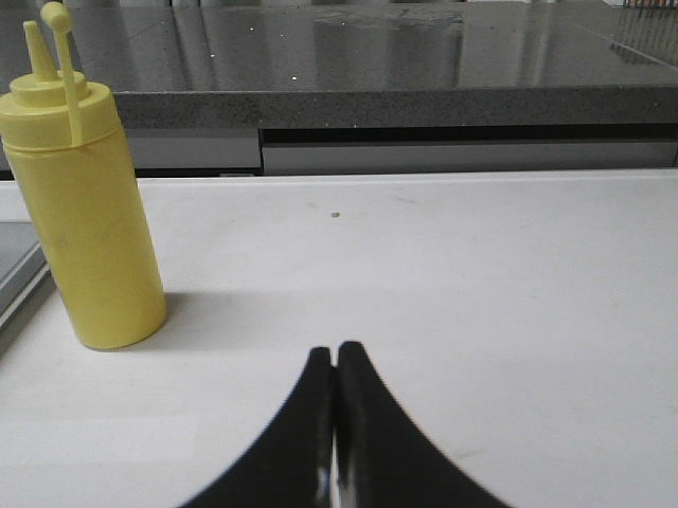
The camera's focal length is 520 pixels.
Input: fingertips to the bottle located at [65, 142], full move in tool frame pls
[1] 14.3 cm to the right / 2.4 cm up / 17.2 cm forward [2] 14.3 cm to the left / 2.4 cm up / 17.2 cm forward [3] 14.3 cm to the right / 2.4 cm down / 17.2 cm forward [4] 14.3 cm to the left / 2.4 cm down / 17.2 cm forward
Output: 2
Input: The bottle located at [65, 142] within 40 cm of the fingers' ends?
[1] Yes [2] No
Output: 1
